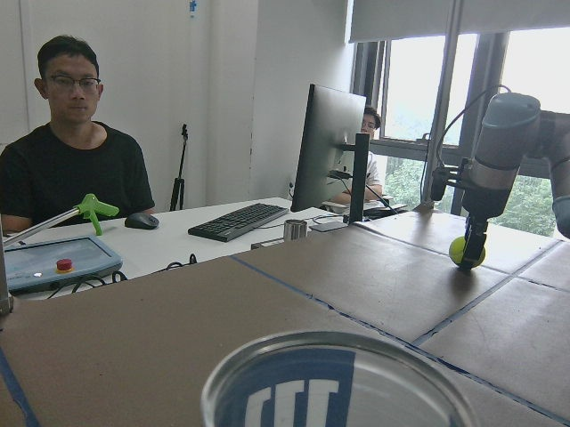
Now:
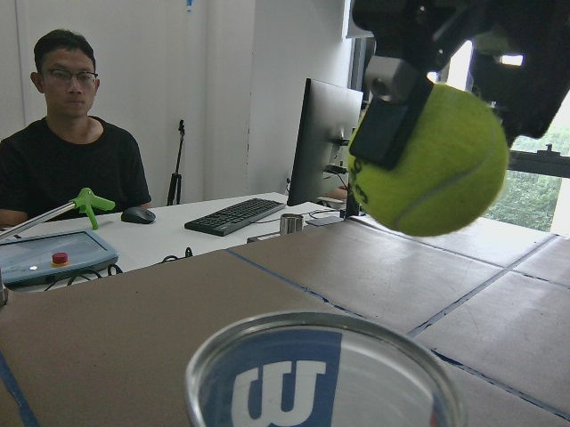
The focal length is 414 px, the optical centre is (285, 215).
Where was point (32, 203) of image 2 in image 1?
[36, 209]
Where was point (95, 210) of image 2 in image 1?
[99, 216]
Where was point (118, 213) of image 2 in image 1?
[121, 218]
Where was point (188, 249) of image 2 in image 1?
[192, 255]
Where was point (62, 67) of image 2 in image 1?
[65, 73]
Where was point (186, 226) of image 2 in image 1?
[190, 231]
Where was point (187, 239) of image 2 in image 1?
[191, 245]
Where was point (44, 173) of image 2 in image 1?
[48, 178]
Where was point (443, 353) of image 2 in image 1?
[449, 361]
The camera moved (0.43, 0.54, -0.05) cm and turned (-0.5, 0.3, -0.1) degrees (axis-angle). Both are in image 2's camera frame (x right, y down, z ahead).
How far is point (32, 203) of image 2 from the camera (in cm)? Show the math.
In image 1: (36, 209)
Lens distortion: small
Without the rotation = (36, 209) rotated by (0.5, -0.3, 0.1) degrees = (33, 205)
Shift in y = 205 - 203 = 2 px, too small to triangulate
Depth by eye ≈ 123.8 cm
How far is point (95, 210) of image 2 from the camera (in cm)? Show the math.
In image 1: (99, 216)
Lens distortion: small
Without the rotation = (99, 216) rotated by (0.5, -0.3, 0.1) degrees = (96, 212)
Shift in y = 212 - 210 = 2 px, too small to triangulate
Depth by eye ≈ 128.7 cm
